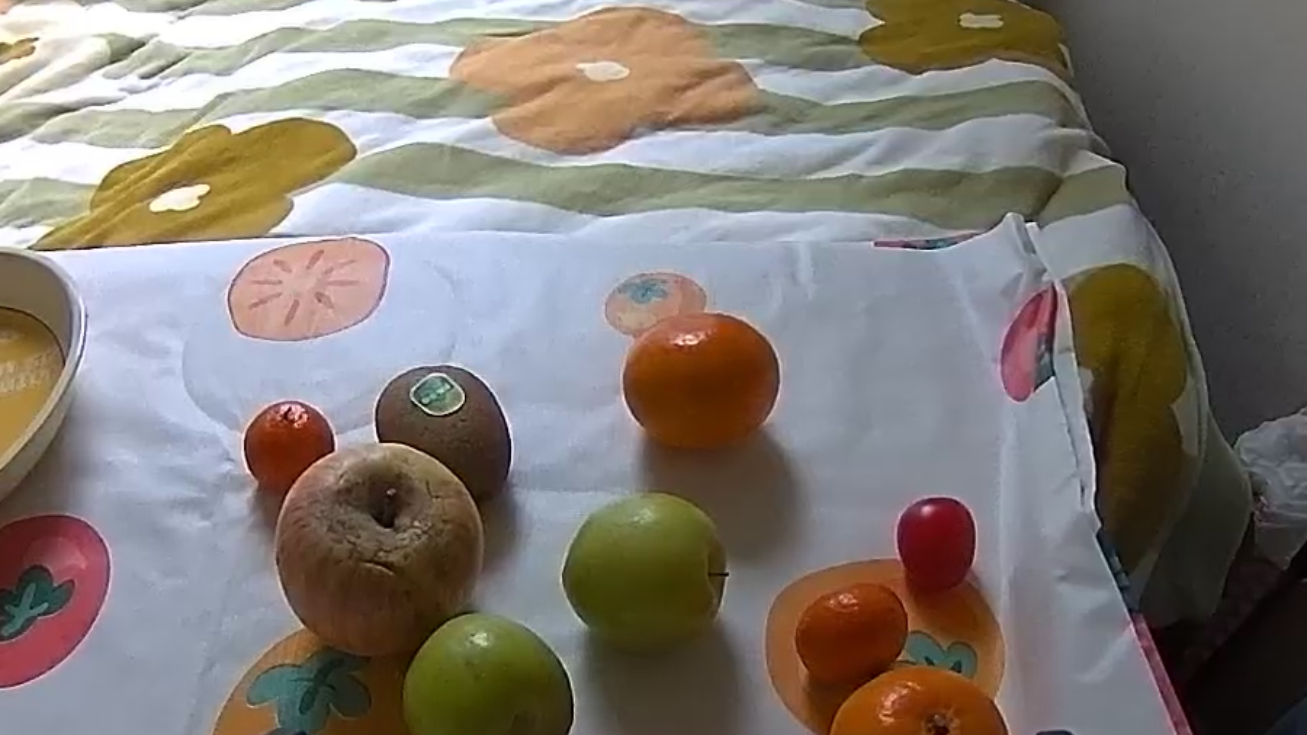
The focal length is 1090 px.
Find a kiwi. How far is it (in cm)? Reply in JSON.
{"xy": [443, 421], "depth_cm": 40.6}
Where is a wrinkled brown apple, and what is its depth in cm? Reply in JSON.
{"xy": [379, 548], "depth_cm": 34.0}
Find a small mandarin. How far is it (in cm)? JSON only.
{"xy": [851, 631], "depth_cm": 35.8}
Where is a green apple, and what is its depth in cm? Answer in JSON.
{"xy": [490, 697], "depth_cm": 32.1}
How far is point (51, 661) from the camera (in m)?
0.366
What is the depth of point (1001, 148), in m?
0.886
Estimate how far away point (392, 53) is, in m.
1.015
